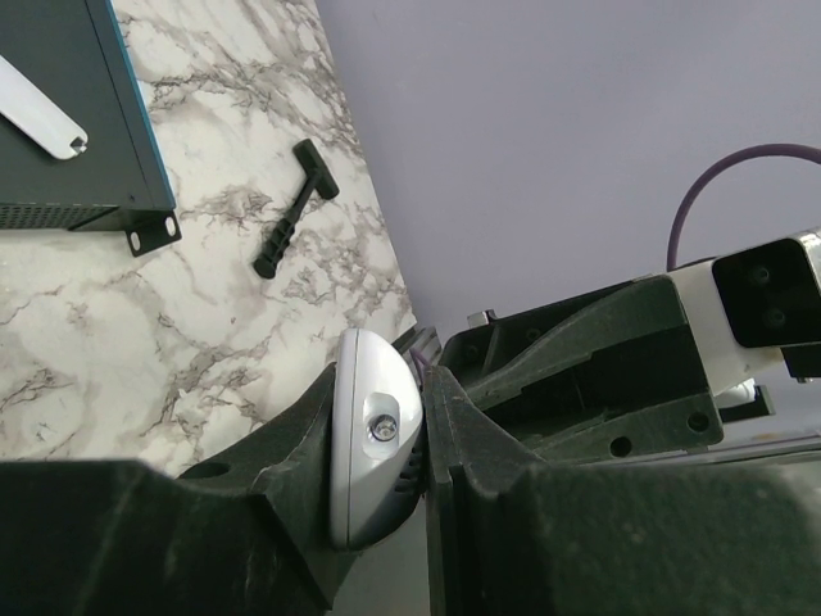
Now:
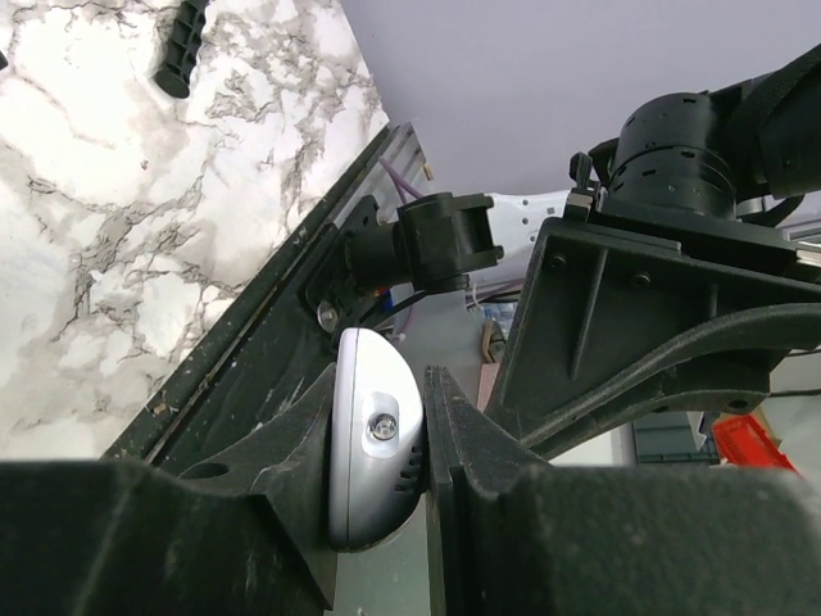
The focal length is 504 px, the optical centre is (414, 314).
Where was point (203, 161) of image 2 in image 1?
[273, 325]
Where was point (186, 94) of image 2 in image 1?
[272, 276]
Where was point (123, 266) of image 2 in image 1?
[202, 390]
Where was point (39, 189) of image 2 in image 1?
[163, 322]
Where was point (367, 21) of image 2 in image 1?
[406, 247]
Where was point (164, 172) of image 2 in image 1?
[245, 328]
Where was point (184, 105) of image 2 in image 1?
[267, 284]
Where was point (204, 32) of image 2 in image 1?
[291, 239]
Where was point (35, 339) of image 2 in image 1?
[129, 431]
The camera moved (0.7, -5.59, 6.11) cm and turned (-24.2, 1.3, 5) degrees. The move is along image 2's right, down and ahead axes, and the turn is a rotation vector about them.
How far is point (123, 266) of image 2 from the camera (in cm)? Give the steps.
In image 1: (202, 390)
Lens distortion: small
Without the rotation = (202, 390) rotated by (24.2, -1.3, -5) degrees = (182, 193)
Parallax in y = 193 - 266 = -73 px
Pixels from centre = 193 - 314 = -121 px
Depth = (focal length * move down - pixels from centre * move ahead) / parallax = (504 * (-5.59) - (-121) * 6.11) / (-73) = (-2817.36 - (-739.31)) / (-73) = -2078.05 / (-73) = 28.5 cm
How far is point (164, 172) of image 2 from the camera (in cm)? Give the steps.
In image 1: (245, 328)
Lens distortion: small
Without the rotation = (245, 328) rotated by (24.2, -1.3, -5) degrees = (211, 121)
Parallax in y = 121 - 172 = -51 px
Pixels from centre = 121 - 314 = -193 px
Depth = (focal length * move down - pixels from centre * move ahead) / parallax = (504 * (-5.59) - (-193) * 6.11) / (-51) = (-2817.36 - (-1179.23)) / (-51) = -1638.13 / (-51) = 32.1 cm
